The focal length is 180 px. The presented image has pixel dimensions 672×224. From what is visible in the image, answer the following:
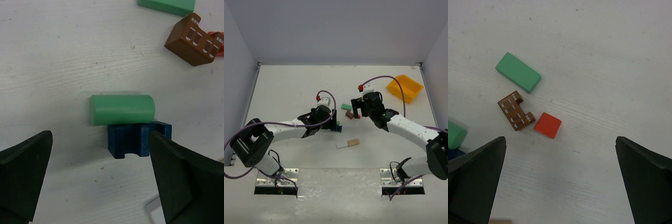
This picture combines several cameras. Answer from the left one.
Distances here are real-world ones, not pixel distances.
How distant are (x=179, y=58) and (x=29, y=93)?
166mm

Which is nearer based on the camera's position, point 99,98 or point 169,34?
point 99,98

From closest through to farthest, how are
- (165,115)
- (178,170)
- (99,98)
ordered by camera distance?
(178,170) < (99,98) < (165,115)

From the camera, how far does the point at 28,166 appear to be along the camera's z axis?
0.108 metres

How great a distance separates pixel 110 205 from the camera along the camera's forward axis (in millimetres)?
203

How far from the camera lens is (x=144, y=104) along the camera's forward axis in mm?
173

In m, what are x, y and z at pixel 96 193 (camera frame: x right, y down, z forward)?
(-0.018, 0.089, 0.197)

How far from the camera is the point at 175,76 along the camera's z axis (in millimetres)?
210

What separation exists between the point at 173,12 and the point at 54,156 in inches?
7.73

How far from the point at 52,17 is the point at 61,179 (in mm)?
161

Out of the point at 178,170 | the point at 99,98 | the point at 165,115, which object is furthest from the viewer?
the point at 165,115

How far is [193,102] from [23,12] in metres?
0.205

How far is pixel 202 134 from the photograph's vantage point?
0.757 ft

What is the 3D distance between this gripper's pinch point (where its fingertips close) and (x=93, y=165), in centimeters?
5.6

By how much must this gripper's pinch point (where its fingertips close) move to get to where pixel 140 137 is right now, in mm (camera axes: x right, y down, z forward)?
(38, -1, 25)

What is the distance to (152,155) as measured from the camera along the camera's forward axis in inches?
5.50

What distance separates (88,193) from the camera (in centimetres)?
19.5

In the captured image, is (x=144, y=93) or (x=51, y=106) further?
(x=144, y=93)

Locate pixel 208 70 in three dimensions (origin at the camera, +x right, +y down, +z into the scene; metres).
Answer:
(0.116, -0.050, 0.220)

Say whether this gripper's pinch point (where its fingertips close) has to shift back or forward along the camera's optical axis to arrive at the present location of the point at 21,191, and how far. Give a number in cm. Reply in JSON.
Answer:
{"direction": "back", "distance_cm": 5.0}

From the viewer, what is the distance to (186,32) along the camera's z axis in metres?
0.175

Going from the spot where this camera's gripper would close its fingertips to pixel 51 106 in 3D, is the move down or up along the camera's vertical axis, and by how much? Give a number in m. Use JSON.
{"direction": "up", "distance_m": 0.031}

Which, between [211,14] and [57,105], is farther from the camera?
[211,14]

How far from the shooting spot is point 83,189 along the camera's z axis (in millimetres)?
193

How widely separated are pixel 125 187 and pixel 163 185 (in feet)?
0.340

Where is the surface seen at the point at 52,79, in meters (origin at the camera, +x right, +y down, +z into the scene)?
(-0.058, -0.031, 0.175)

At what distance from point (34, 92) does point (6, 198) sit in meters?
0.109
